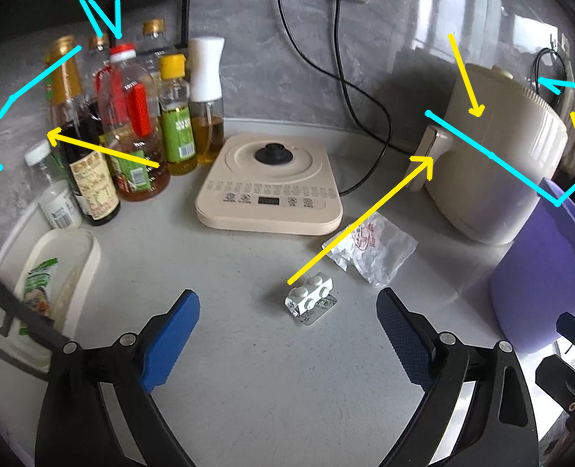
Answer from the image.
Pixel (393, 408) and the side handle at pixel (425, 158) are 31 centimetres apart.
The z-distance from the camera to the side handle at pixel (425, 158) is 28 centimetres.
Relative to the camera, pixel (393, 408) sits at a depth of 14 centimetres.
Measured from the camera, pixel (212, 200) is 25 centimetres away.
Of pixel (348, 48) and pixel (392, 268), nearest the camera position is pixel (392, 268).
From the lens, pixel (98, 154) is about 19 centimetres away.
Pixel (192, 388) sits 14 centimetres from the camera.
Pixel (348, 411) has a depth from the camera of 14 centimetres.
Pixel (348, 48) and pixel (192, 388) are 48 centimetres apart.
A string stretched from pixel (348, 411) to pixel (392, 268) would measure 16 centimetres.
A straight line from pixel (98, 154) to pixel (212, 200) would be 16 centimetres long.
